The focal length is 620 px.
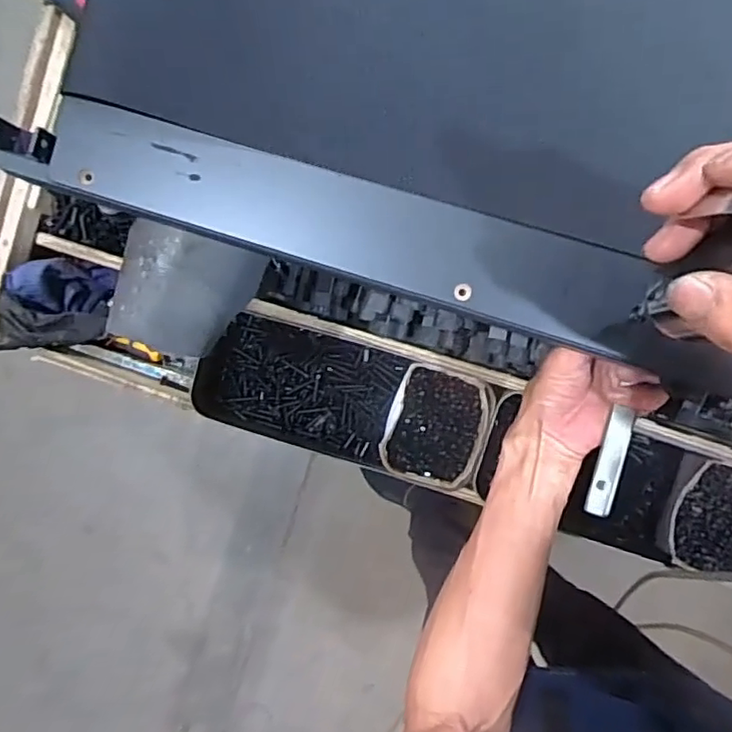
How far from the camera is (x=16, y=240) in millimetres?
703

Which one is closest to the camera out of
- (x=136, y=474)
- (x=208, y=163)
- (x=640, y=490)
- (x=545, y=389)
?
(x=208, y=163)

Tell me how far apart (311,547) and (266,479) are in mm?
187

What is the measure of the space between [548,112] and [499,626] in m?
0.381

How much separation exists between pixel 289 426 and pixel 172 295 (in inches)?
11.05

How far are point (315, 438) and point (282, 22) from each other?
41.0cm

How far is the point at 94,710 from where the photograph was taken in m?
1.244

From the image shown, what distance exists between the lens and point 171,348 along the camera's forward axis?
0.449 meters

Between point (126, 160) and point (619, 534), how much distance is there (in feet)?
1.905

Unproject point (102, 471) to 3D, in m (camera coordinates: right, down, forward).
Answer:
(-0.477, 0.190, 1.118)

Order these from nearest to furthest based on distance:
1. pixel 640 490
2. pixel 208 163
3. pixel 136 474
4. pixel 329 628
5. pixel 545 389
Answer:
pixel 208 163, pixel 545 389, pixel 640 490, pixel 136 474, pixel 329 628

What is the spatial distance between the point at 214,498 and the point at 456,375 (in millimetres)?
758

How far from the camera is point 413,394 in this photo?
0.674 metres

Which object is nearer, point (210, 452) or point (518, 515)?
point (518, 515)

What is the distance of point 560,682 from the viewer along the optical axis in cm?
68.0

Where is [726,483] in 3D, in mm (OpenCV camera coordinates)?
(379, 123, 648)

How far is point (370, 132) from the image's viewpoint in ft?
1.420

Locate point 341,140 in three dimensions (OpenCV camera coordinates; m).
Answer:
(-0.017, -0.157, 0.428)

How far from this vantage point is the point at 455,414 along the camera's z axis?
26.63 inches

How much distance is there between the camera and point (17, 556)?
111.7 centimetres

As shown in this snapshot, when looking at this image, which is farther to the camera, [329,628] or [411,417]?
[329,628]

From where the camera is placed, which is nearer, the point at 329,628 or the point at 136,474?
the point at 136,474

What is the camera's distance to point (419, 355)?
64.8 centimetres
